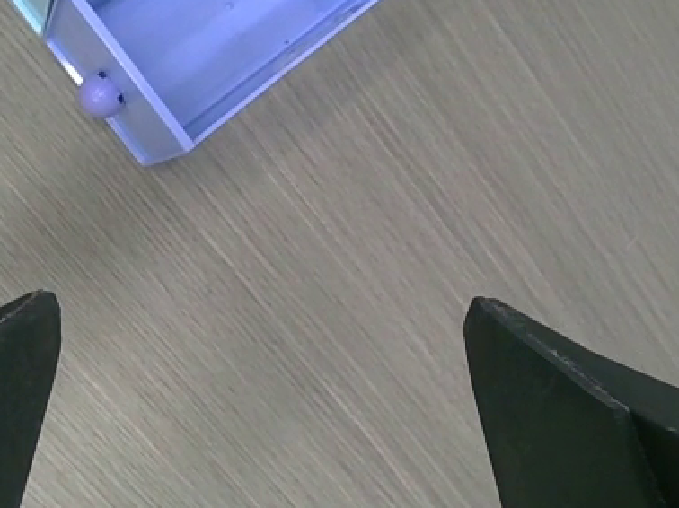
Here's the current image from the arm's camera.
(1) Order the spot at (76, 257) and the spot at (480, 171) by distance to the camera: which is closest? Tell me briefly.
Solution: The spot at (76, 257) is nearer.
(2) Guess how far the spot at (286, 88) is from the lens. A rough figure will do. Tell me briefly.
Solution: Close to 36 cm.
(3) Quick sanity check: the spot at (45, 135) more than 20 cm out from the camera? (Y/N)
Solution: Y
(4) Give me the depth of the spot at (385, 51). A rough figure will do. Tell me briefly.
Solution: Approximately 38 cm.
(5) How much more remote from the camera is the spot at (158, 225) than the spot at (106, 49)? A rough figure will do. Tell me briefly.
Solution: Estimated 8 cm.
